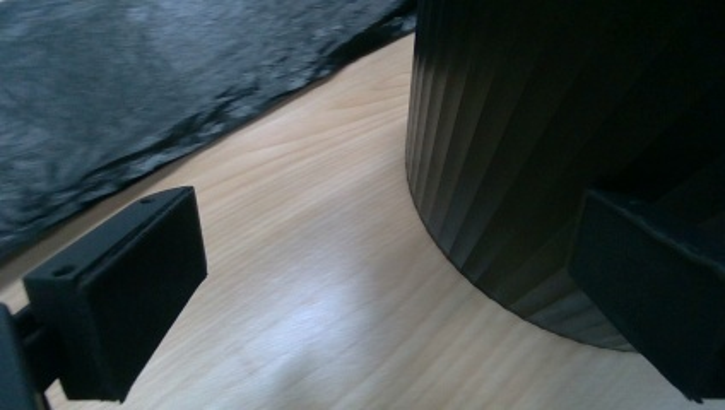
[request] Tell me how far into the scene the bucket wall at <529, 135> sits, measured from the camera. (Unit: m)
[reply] 0.093 m
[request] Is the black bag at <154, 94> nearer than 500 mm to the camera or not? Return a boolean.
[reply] true
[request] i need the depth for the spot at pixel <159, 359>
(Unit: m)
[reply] 0.156 m
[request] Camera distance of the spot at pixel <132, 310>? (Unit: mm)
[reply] 62 mm
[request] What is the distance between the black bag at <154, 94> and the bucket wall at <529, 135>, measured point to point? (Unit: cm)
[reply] 23.0 cm
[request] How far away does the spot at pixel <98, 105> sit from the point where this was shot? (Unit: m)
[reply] 0.228 m
